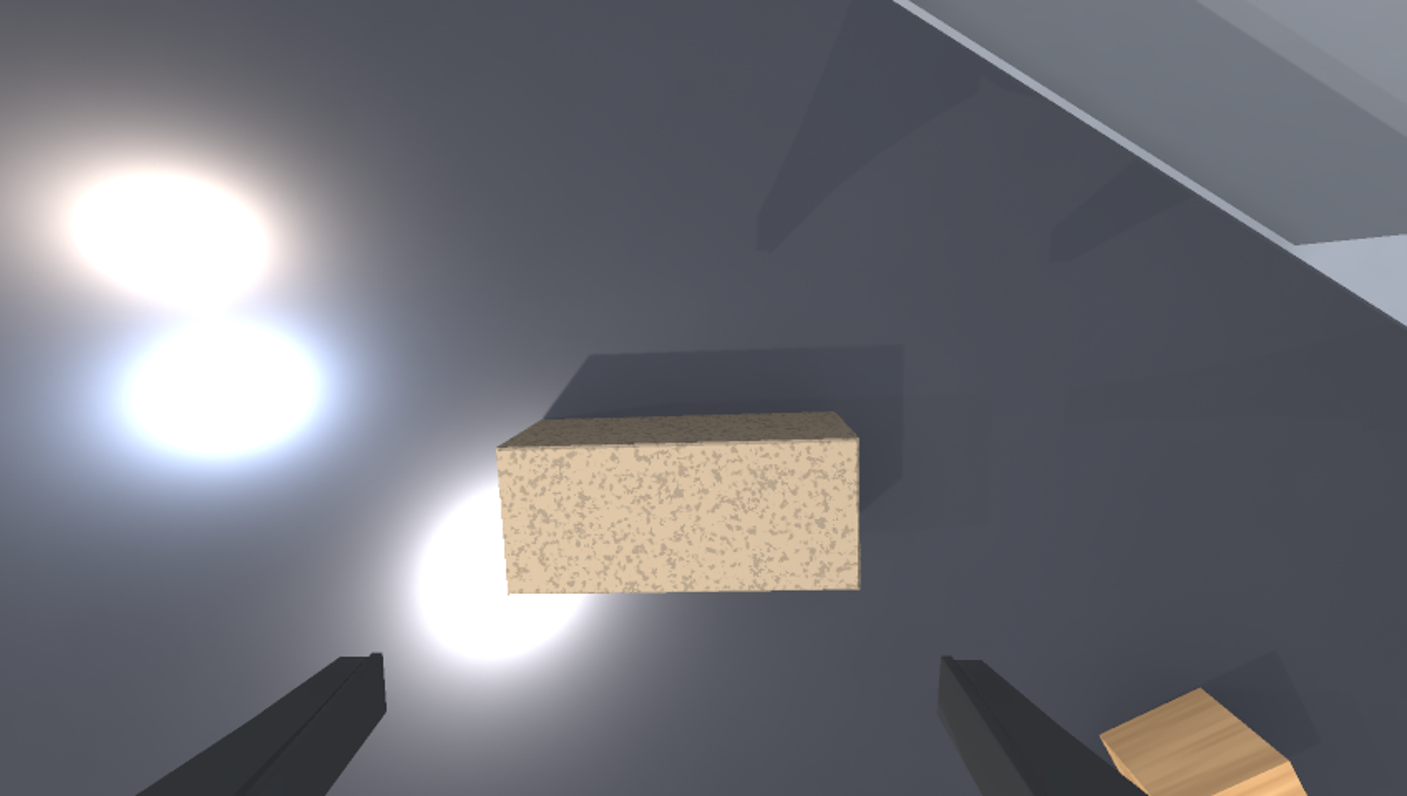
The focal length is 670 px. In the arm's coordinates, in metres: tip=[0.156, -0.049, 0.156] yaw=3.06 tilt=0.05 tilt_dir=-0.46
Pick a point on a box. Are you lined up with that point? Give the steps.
Box: at (681, 504)
Spot straight below the gripper: (696, 497)
Offset right in the image ≈ -0.004 m
Offset up in the image ≈ -0.002 m
Image right, in the arm's axes = (cos(yaw), sin(yaw)) = (cos(3.06), sin(3.06)) = (-0.997, 0.082)
Image up, in the arm's axes = (-sin(yaw), cos(yaw)) = (-0.082, -0.997)
Move = offset right × image right + offset up × image up = -0.004 × (-0.997, 0.082) + (-0.002) × (-0.082, -0.997) = (0.004, 0.002) m
New position = tip + move = (0.156, -0.049) + (0.004, 0.002) = (0.160, -0.047) m
Length of the move = √(0.004² + 0.002²) = 0.004 m
Lined up (within 0.02 m)? 0.004 < 0.02, so yes
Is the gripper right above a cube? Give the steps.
Cube: at (1198, 753)
Spot straight below the gripper: (696, 497)
Offset right in the image ≈ 0.160 m
Offset up in the image ≈ -0.086 m
Image right, in the arm's axes = (cos(yaw), sin(yaw)) = (cos(3.06), sin(3.06)) = (-0.997, 0.082)
Image up, in the arm's axes = (-sin(yaw), cos(yaw)) = (-0.082, -0.997)
Move = offset right × image right + offset up × image up = 0.160 × (-0.997, 0.082) + (-0.086) × (-0.082, -0.997) = (-0.152, 0.099) m
New position = tip + move = (0.156, -0.049) + (-0.152, 0.099) = (0.004, 0.050) m
Length of the move = √((-0.152)² + 0.099²) = 0.181 m
Lined up (within 0.02 m)? 0.181 ≥ 0.02, so no
